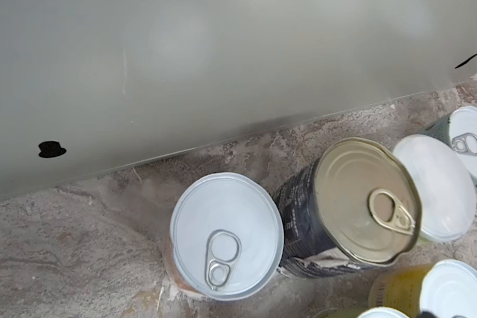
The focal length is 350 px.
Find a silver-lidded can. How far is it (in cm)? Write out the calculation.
Location: (349, 202)
Endpoints: (281, 217), (417, 194)
Apparent size = sqrt((417 - 281)^2 + (217 - 194)^2) = 138 px
Physical size: about 8.9 cm
Distance from the camera = focal length * physical size / apparent size = 350 * 8.9 / 138 = 22.6 cm
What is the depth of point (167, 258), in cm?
23.6
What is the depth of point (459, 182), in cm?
26.4
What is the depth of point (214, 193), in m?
0.231
